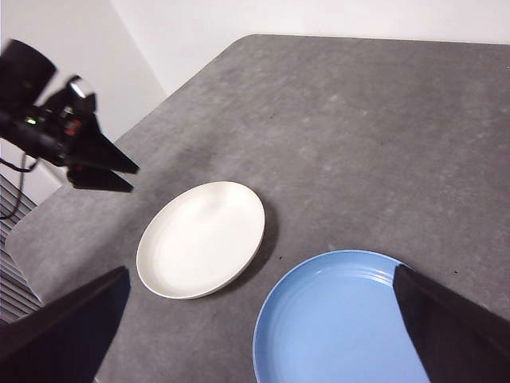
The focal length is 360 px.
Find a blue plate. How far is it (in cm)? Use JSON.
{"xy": [330, 326], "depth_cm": 38.7}
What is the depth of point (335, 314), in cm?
39.3
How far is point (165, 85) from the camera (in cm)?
150.7
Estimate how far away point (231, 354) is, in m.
0.408
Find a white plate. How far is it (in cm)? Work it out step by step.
Location: (204, 237)
Edge pixels: (151, 291), (251, 190)
Size in the image = sqrt((251 - 151)^2 + (291 - 190)^2) = 142 px
Physical size ≈ 19.6 cm
Distance = focal length * physical size / size in the image = 360 * 19.6 / 142 = 49.7 cm
